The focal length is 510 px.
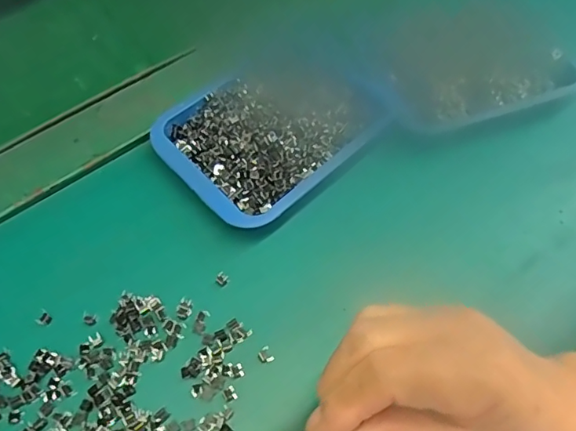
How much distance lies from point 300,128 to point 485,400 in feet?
0.734

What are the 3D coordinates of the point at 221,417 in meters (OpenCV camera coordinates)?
(-0.037, 0.113, 0.285)

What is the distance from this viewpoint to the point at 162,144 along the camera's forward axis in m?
0.354

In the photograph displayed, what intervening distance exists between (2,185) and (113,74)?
0.128 metres

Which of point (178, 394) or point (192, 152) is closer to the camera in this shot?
point (178, 394)

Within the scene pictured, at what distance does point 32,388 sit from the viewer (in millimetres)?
292

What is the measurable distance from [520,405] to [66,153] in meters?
0.327

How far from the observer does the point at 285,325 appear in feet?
1.025

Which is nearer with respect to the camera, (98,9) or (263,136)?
(263,136)

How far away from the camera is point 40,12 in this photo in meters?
0.449

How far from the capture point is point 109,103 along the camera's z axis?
387 mm

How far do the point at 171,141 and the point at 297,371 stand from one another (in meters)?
0.181

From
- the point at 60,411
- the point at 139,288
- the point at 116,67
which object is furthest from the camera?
the point at 116,67

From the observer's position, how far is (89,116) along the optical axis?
38.2 centimetres

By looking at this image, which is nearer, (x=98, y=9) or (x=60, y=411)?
(x=60, y=411)

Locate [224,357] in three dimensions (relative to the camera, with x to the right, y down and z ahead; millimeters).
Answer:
(-38, 84, 301)

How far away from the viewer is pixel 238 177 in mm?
340

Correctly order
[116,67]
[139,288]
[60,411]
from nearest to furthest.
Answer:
[60,411] < [139,288] < [116,67]

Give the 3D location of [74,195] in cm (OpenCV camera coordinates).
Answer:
(-14.8, -1.4, 35.2)

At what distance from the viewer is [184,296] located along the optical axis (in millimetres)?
321

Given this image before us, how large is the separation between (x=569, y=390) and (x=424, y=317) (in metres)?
0.076

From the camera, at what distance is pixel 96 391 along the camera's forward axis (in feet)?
0.959

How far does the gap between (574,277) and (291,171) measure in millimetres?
197
